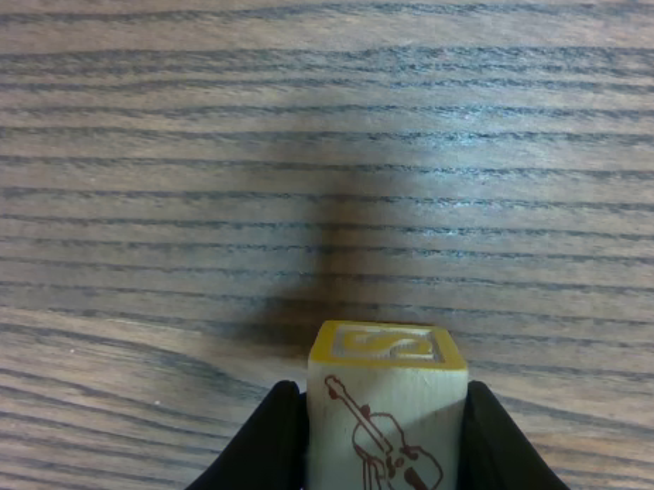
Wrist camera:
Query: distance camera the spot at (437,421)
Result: Approx. 0.081 m.
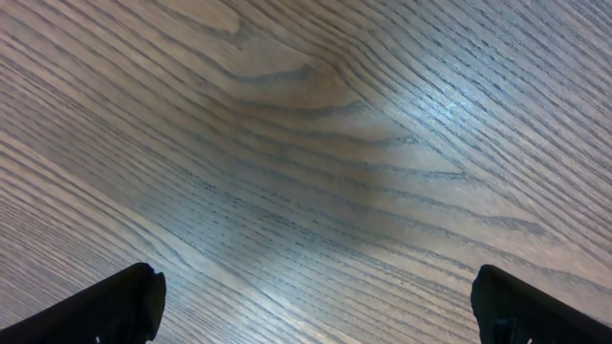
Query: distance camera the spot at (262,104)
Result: Approx. 0.155 m.
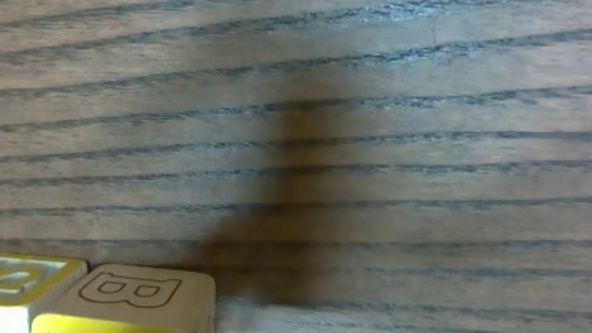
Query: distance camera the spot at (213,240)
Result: Approx. 0.109 m.
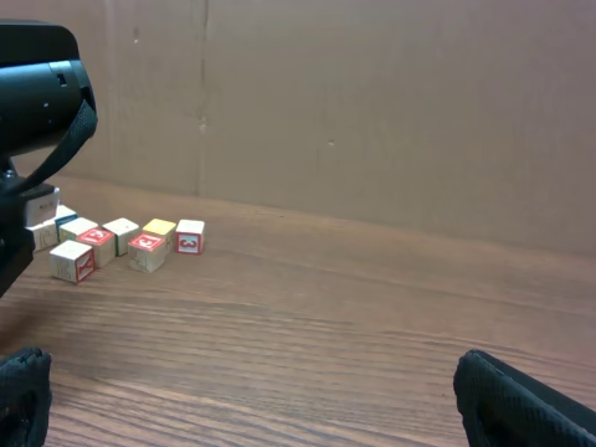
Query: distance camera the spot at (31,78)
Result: Approx. 0.195 m.
